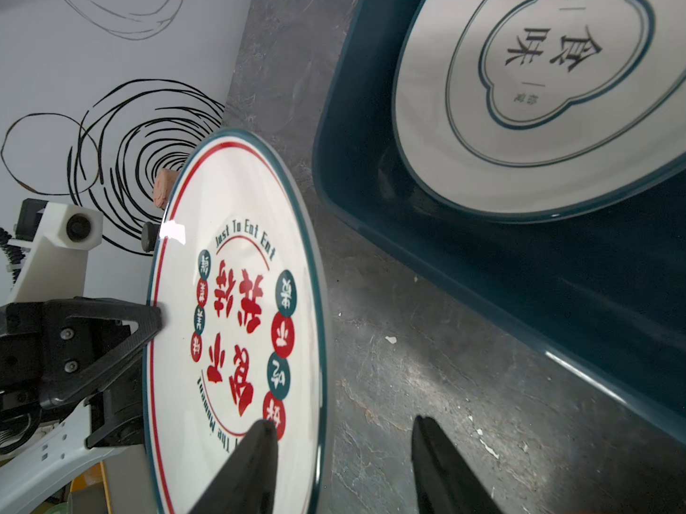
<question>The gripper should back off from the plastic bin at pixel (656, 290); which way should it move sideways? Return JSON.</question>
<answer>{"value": "left"}</answer>
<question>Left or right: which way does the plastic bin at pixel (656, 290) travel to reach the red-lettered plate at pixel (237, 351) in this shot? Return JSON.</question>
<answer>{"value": "left"}</answer>
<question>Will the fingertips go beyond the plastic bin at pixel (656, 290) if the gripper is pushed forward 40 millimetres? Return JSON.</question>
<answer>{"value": false}</answer>
